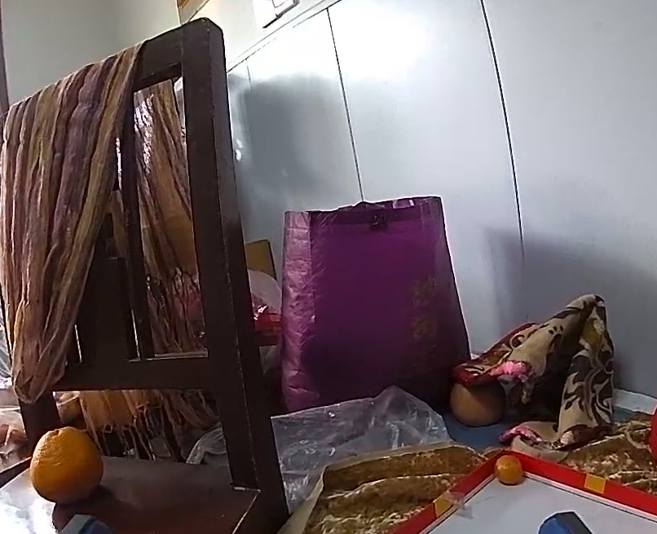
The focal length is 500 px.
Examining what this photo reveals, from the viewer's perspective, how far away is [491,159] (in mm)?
777

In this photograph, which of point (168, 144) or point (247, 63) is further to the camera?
point (247, 63)

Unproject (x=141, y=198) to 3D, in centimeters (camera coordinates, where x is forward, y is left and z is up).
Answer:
(56.2, 21.8, 8.7)

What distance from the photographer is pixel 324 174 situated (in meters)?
1.140

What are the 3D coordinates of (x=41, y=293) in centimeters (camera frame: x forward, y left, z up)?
(50.2, 32.3, -1.7)

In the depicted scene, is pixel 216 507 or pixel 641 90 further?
pixel 641 90

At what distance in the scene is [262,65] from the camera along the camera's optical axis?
1239mm

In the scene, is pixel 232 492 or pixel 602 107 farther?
pixel 602 107

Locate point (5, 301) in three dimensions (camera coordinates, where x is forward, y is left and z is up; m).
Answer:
(0.528, 0.397, -0.023)

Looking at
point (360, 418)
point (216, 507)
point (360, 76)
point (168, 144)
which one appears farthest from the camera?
point (360, 76)

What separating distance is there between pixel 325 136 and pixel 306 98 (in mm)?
113

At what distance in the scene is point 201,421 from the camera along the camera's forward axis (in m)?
0.662

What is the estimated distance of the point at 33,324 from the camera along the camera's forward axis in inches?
19.69

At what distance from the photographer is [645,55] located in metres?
0.527

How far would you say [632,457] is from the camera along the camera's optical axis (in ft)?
1.606

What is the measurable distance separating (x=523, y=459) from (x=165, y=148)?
53.7 cm

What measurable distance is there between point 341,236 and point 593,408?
0.392m

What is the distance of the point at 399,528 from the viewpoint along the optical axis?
42.1 centimetres

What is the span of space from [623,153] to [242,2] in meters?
1.078

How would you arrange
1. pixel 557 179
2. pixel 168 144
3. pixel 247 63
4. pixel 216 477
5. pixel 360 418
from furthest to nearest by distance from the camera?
pixel 247 63
pixel 557 179
pixel 360 418
pixel 168 144
pixel 216 477

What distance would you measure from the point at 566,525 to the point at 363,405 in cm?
52.6

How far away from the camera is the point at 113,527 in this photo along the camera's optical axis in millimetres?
410

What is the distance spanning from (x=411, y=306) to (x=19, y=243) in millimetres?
488
